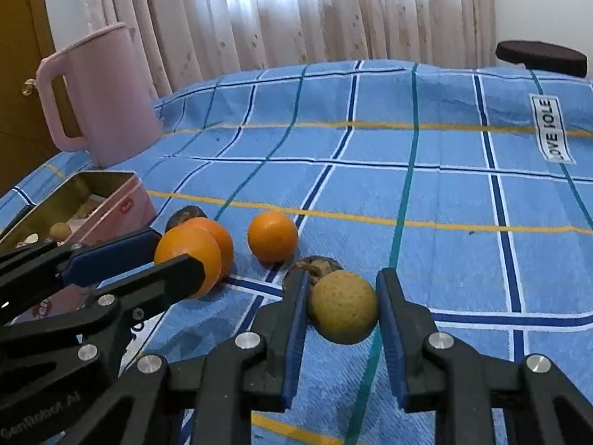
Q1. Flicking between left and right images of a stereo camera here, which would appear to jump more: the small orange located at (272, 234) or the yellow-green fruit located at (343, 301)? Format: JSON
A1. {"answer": "the yellow-green fruit"}

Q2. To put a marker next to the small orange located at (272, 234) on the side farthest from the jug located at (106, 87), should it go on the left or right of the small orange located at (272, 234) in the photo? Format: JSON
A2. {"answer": "right"}

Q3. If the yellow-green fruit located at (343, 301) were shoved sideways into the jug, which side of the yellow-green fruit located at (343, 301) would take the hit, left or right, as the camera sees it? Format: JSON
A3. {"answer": "left"}

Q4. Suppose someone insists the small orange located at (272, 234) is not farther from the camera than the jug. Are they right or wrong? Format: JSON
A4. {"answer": "right"}

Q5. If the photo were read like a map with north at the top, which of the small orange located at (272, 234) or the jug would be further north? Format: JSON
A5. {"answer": "the jug"}

